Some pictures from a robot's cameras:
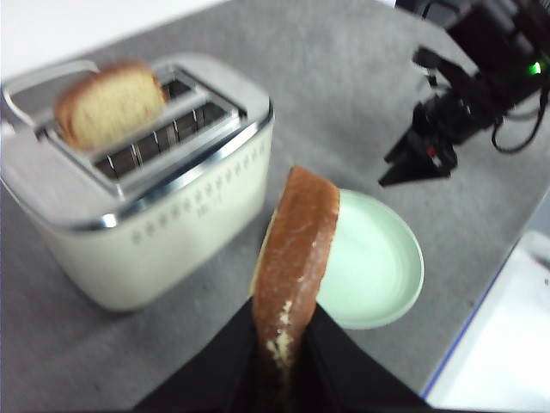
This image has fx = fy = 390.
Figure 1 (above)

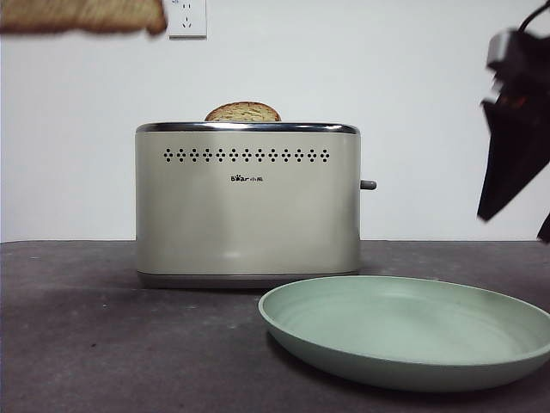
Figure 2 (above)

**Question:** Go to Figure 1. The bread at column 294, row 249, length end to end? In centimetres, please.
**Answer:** 5.1cm.

